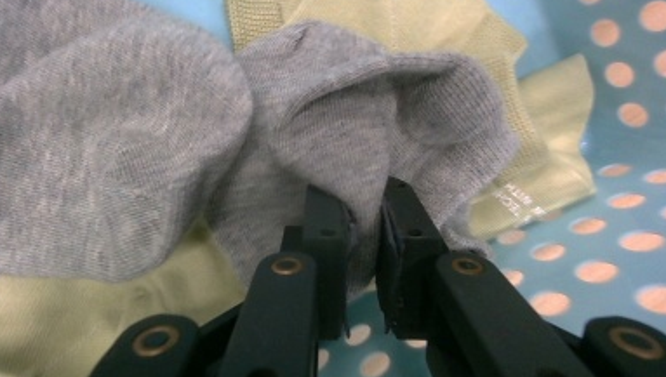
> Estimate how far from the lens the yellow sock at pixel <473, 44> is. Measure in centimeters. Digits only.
12.8
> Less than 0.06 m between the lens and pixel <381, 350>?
no
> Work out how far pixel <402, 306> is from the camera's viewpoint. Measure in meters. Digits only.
0.080
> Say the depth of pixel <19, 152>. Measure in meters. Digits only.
0.090
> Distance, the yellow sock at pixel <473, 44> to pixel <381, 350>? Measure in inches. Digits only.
4.0
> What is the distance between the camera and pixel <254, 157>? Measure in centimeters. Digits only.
9.3
